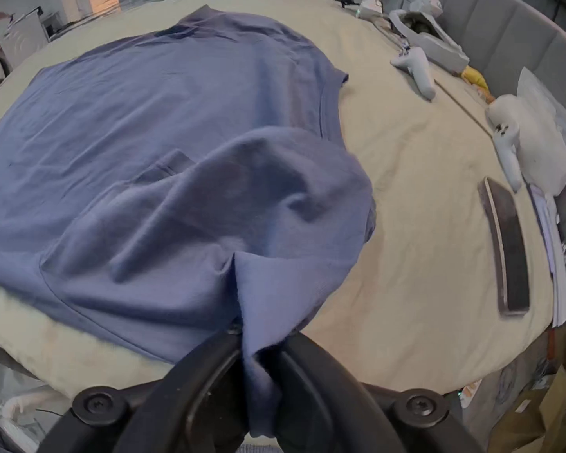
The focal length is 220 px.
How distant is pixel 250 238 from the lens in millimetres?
133

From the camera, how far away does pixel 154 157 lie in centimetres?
15.3

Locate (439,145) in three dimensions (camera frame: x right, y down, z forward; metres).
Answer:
(0.192, -0.094, 0.216)

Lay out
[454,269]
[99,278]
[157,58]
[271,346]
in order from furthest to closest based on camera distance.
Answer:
[157,58] > [454,269] > [99,278] > [271,346]

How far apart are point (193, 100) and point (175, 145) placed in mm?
68

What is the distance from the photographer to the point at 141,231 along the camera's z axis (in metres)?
0.118

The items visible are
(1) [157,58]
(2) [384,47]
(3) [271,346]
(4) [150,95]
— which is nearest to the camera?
(3) [271,346]

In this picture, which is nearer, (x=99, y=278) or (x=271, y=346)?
(x=271, y=346)

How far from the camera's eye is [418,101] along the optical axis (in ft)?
0.830

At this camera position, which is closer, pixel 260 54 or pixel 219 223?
pixel 219 223

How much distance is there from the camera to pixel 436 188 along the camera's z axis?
0.186 metres

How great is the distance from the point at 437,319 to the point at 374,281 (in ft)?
0.220

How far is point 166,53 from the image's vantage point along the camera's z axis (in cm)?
23.5

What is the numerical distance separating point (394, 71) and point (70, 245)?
0.473 m

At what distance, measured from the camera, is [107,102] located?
181 millimetres

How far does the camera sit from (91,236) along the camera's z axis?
10.9cm

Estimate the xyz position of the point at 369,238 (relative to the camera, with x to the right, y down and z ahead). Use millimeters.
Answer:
(62, 9, 152)

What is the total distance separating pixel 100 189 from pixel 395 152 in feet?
0.875

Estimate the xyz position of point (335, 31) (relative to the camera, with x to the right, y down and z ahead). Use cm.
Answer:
(12.0, -40.0, 33.7)

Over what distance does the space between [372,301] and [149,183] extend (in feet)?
0.587

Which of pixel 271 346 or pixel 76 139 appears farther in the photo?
pixel 76 139

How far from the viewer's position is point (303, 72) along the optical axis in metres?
0.234

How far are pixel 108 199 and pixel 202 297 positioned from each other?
0.098 meters
